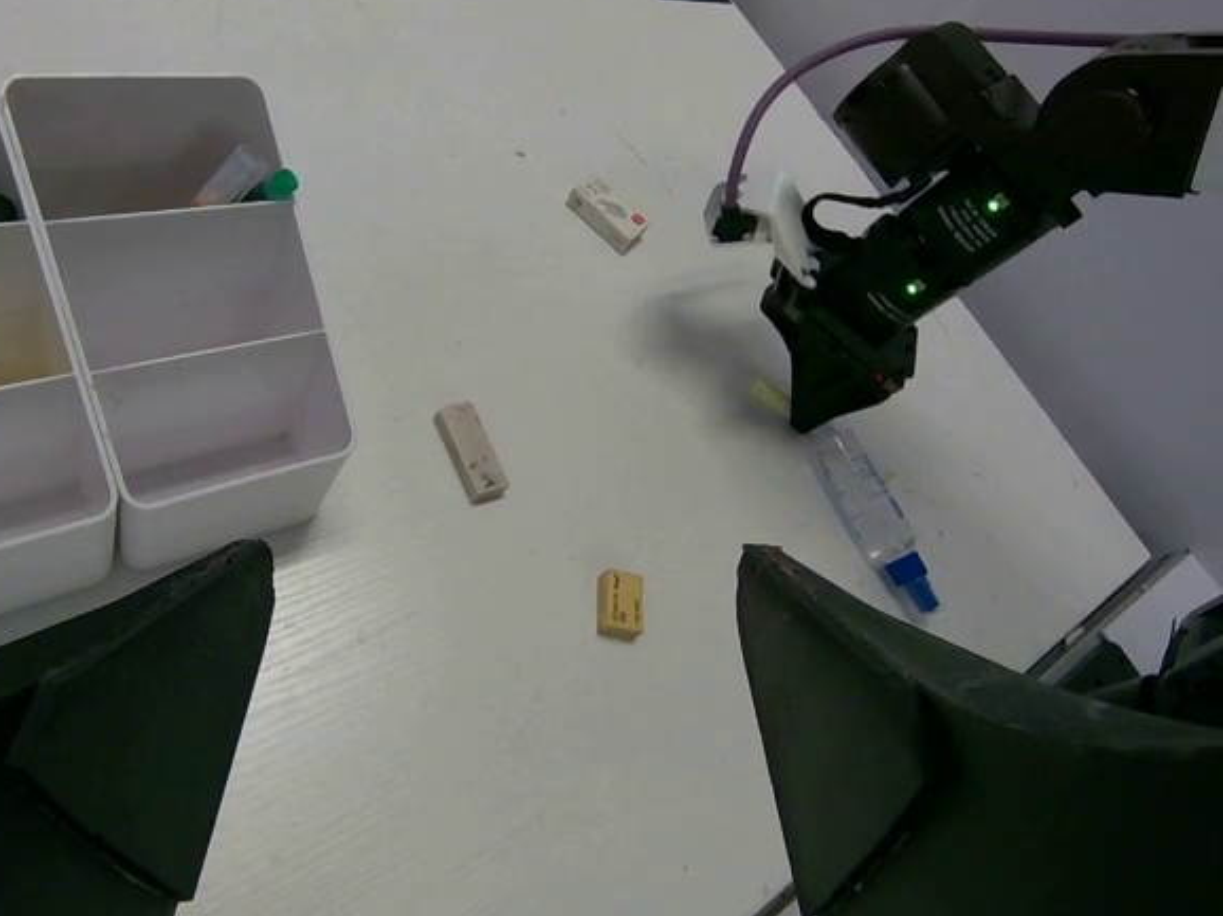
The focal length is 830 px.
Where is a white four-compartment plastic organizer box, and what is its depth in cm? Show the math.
Location: (60, 362)
Endpoints: (110, 77), (110, 565)
Apparent span = 565 - 77 = 488 px
Real span ≈ 18.8 cm
Depth = focal length · real span / apparent span = 830 · 18.8 / 488 = 32.0 cm
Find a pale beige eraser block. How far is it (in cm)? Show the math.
Location: (458, 426)
Endpoints: (449, 404), (492, 499)
Apparent span = √((492 - 449)² + (499 - 404)²) = 104 px
Real span ≈ 5.8 cm
Depth = focal length · real span / apparent span = 830 · 5.8 / 104 = 46.3 cm
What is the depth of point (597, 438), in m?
0.503
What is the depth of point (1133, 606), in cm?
64.1
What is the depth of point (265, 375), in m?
0.352
